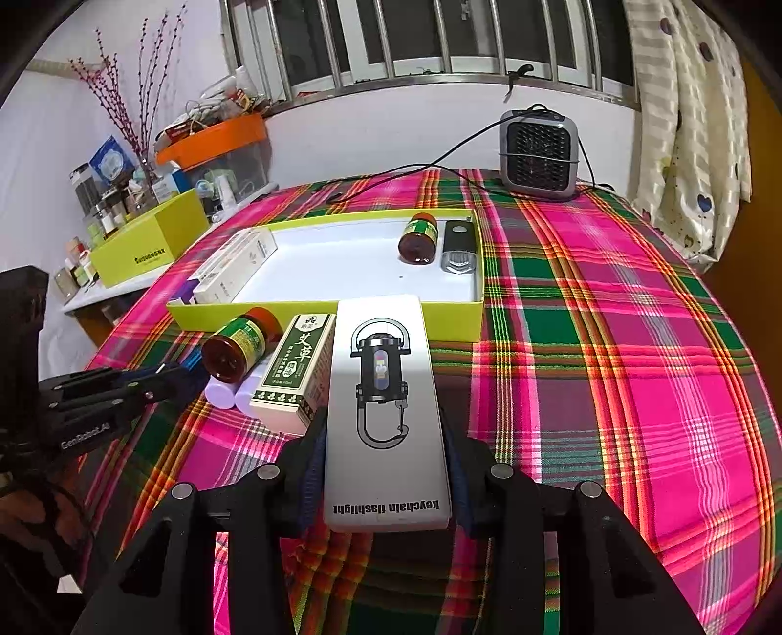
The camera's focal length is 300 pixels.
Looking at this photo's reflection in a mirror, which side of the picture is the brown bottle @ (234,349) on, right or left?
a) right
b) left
a)

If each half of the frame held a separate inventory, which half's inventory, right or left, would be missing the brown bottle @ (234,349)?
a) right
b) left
a)

